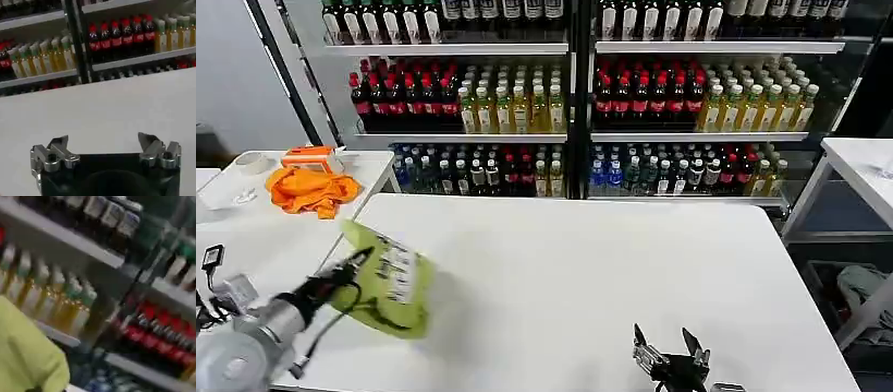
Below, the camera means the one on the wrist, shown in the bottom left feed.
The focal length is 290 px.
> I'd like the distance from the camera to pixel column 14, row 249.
1.16 meters
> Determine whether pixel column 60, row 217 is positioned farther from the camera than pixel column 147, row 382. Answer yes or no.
No
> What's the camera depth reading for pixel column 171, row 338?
1.35 meters
